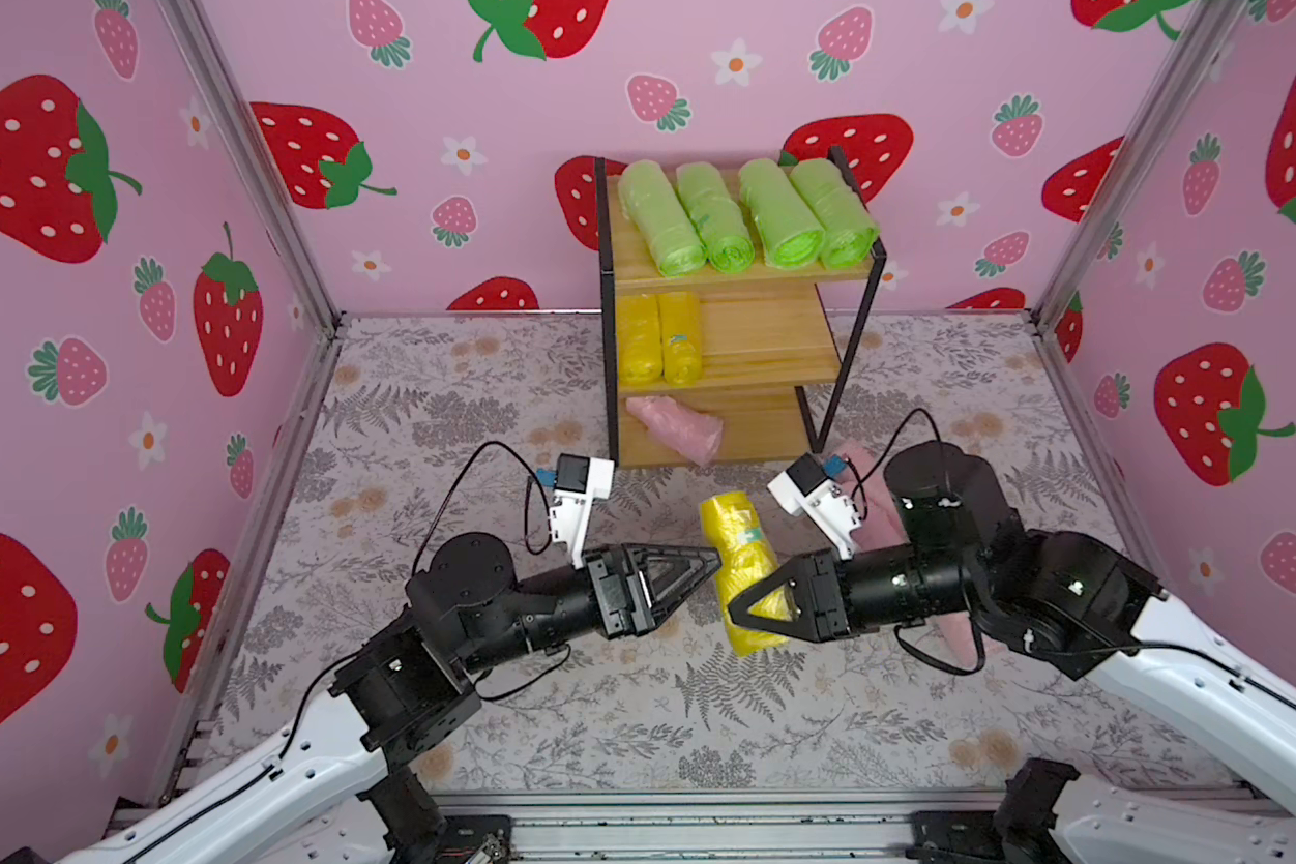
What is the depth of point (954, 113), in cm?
101.1
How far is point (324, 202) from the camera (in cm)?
108.9
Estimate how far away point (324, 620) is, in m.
0.912
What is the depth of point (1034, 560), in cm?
50.8
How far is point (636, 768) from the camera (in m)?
0.808
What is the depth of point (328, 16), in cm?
90.4
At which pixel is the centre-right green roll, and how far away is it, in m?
(845, 230), 0.772 m
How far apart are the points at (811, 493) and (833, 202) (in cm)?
34.3
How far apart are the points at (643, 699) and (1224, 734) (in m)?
0.558
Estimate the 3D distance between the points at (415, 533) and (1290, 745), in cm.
87.4
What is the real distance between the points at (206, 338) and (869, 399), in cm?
90.4
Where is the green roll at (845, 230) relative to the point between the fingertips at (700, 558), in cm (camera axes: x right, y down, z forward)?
15.8, -30.4, 13.9
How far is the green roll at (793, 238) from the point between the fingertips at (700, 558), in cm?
35.0
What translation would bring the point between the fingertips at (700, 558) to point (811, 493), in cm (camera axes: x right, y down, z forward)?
8.9, -5.7, -1.7
